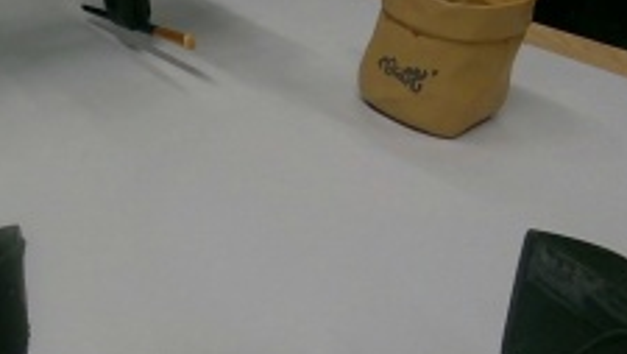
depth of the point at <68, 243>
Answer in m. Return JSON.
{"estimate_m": 0.269}
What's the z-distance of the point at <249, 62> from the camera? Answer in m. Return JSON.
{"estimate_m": 0.441}
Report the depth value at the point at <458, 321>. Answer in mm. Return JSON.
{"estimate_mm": 251}
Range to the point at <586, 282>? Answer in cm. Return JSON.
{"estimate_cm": 8.4}
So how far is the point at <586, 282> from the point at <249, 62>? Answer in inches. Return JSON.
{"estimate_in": 14.9}
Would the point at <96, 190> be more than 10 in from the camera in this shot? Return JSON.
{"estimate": true}
